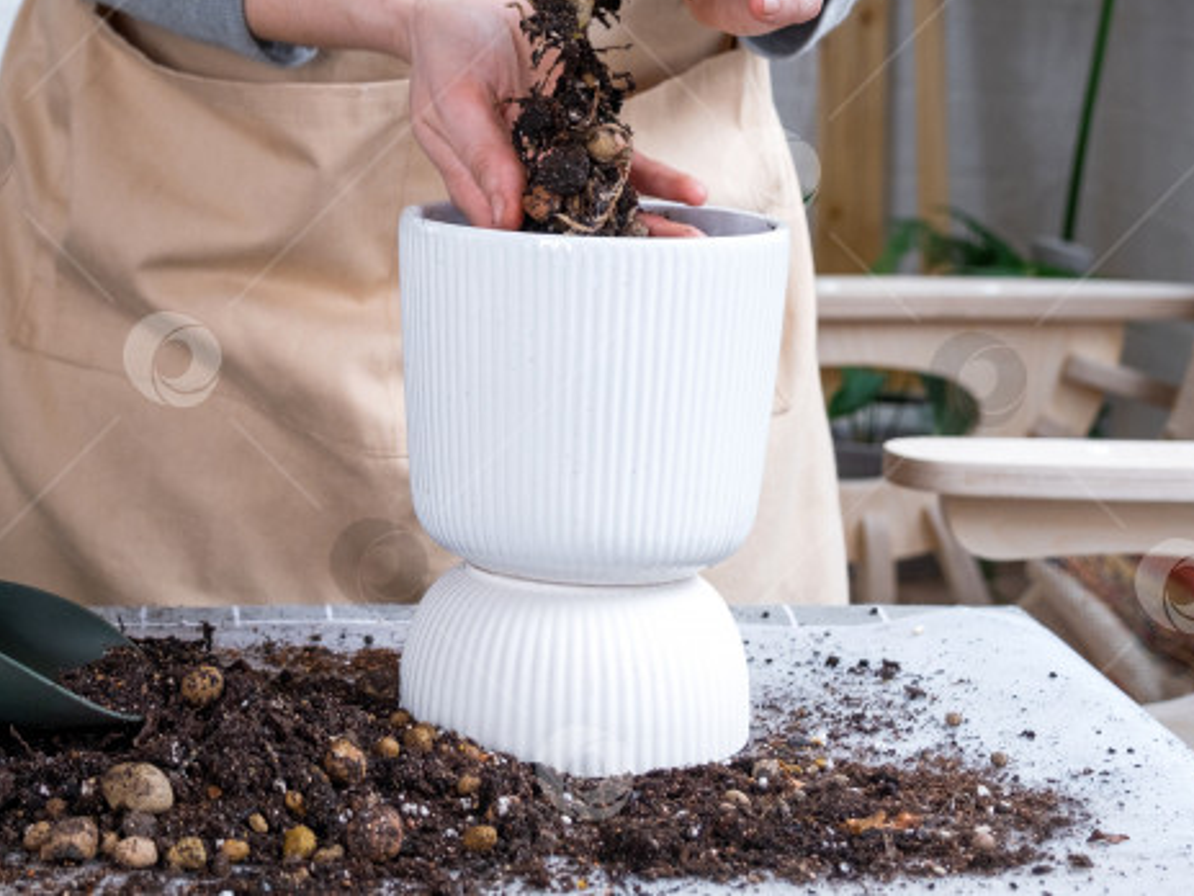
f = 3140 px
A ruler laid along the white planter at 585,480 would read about 0.22 m.
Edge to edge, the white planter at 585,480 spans 0.14 m.
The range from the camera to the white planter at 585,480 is 1.26 m.
